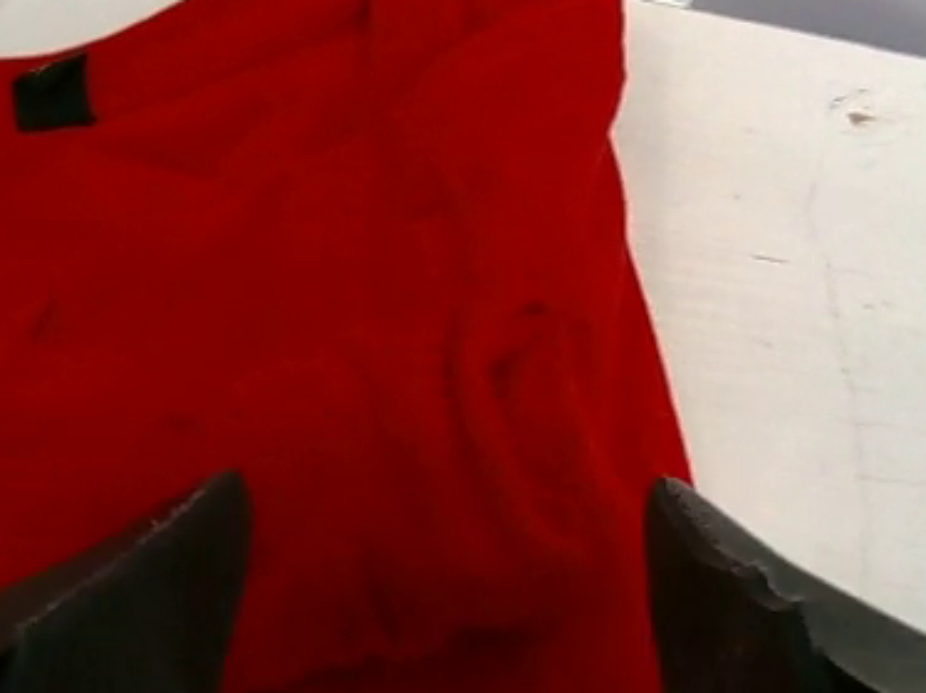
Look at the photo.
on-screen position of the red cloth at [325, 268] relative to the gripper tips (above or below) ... Above.
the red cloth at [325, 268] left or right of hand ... Left.
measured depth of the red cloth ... 209 millimetres.
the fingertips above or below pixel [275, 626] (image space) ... Above.
